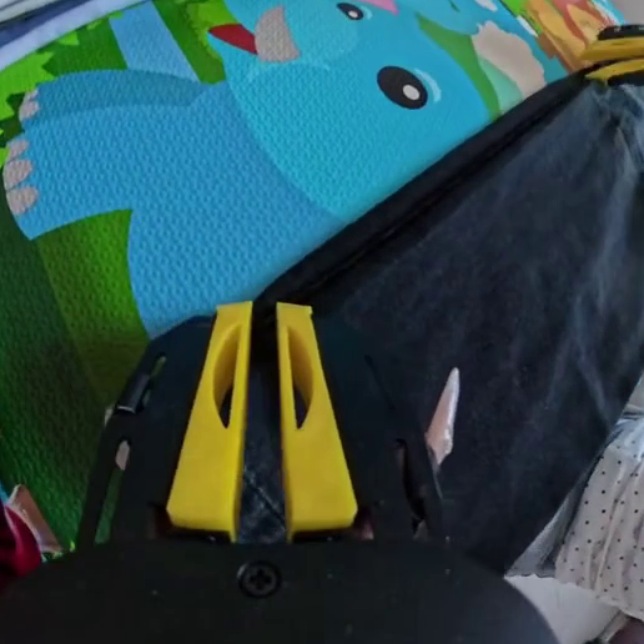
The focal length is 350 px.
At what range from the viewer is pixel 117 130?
230mm

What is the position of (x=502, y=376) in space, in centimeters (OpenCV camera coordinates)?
(16.3, 4.9, 29.7)

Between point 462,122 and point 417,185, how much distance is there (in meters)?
0.123

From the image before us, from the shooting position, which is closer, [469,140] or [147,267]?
[147,267]

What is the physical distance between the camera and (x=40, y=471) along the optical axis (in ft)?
0.603

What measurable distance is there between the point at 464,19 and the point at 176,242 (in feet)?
1.706

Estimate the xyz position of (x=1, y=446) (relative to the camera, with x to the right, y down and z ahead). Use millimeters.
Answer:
(-225, 96, 175)

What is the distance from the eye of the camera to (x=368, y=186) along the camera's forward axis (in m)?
0.290

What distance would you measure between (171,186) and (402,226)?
0.190m

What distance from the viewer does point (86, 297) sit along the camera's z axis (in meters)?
0.212

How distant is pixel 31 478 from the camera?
180 millimetres

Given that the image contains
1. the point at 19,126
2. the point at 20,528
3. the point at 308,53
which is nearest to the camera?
the point at 20,528

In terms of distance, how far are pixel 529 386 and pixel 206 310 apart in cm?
29.7

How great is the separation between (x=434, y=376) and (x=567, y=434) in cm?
19.3

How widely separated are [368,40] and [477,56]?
0.553ft

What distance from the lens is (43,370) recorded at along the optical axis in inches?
7.67

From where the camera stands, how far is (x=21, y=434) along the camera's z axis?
18.2 cm

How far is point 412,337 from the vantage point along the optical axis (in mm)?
272

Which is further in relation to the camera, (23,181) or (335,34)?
(335,34)

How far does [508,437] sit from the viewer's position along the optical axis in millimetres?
295

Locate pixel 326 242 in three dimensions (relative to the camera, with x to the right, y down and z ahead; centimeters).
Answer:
(0.4, -6.1, 26.9)

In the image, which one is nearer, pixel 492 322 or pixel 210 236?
pixel 210 236

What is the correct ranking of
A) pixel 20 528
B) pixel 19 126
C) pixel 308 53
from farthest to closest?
pixel 308 53 > pixel 19 126 > pixel 20 528
